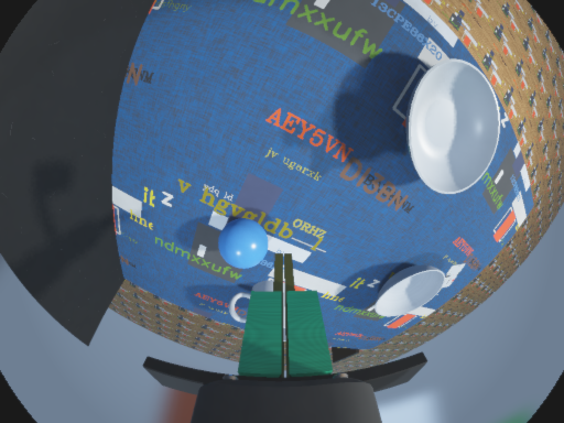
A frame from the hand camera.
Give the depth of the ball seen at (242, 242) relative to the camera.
9.0in
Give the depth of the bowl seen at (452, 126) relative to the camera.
7.2in
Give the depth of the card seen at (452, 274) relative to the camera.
13.8in
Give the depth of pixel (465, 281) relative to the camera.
14.7in
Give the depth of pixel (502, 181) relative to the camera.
8.4in
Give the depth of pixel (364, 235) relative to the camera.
11.4in
